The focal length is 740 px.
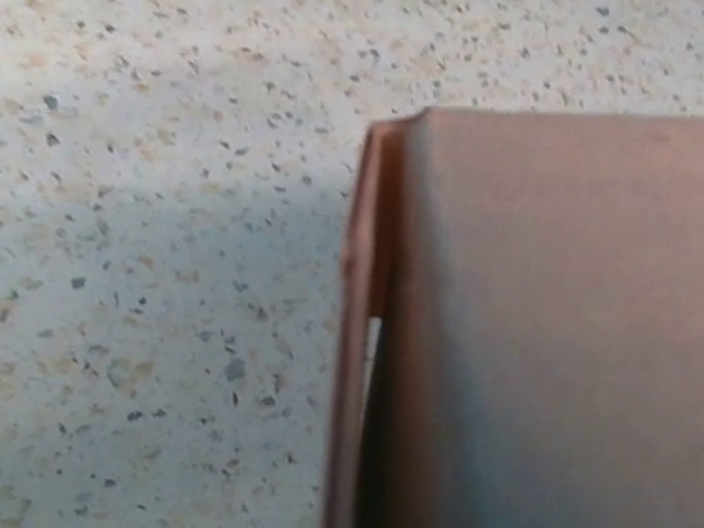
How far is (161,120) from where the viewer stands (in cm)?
18.6

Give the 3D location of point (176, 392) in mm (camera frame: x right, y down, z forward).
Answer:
(-36, 26, 148)

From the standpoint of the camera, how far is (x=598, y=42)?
0.770 ft

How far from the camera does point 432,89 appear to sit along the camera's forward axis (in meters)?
0.209

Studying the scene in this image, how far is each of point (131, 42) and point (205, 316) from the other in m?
0.085

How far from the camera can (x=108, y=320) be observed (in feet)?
0.506

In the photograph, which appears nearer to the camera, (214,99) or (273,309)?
(273,309)

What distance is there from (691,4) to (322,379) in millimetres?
191

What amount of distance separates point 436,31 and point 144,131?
0.093m

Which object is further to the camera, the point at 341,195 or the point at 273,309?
the point at 341,195

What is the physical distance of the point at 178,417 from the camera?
14.6 centimetres

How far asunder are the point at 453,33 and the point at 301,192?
7.8cm

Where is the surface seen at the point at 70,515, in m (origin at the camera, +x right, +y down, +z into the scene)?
(-0.052, 0.047, 0.131)

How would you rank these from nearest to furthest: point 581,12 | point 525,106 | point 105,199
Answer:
1. point 105,199
2. point 525,106
3. point 581,12

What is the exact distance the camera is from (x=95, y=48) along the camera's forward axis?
195 millimetres

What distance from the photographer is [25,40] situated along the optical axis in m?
0.193

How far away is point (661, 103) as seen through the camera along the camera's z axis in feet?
0.736

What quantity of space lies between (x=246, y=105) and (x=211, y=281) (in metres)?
0.054

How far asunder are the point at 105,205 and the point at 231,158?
3.3 centimetres

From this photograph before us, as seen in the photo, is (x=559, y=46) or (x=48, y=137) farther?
(x=559, y=46)

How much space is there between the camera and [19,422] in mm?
139

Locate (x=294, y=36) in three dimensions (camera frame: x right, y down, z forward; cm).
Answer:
(-1.6, -6.3, 21.1)

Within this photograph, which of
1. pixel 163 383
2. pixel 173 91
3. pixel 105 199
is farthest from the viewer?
pixel 173 91
